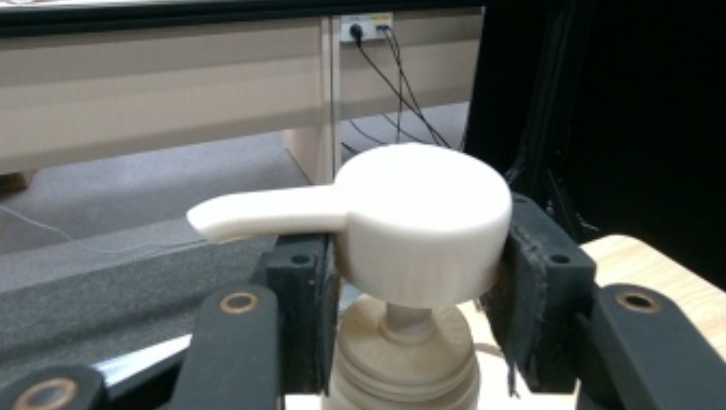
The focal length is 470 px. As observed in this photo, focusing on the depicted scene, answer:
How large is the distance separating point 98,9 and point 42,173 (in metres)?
1.461

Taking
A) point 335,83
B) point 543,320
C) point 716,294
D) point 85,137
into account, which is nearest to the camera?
point 543,320

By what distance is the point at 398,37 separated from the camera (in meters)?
1.488

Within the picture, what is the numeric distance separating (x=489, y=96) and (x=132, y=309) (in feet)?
3.698

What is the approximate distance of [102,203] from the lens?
1728mm

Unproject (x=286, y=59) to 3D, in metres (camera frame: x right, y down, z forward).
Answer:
(-0.228, -0.435, 1.392)

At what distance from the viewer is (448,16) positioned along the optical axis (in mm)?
1518

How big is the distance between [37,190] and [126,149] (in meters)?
0.729

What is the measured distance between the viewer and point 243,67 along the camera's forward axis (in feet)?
4.450

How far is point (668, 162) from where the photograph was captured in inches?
41.66

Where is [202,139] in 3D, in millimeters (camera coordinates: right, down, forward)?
(-486, -200, 1421)

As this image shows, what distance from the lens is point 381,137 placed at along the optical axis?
205.3 cm

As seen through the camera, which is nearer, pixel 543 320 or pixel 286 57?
pixel 543 320

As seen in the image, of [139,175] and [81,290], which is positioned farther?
[139,175]

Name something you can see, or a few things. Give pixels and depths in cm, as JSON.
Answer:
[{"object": "beige collar", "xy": [400, 380], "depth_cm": 9.4}]

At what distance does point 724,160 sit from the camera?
0.953 meters

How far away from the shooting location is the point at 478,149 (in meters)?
1.349

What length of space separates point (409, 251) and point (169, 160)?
83.18 inches
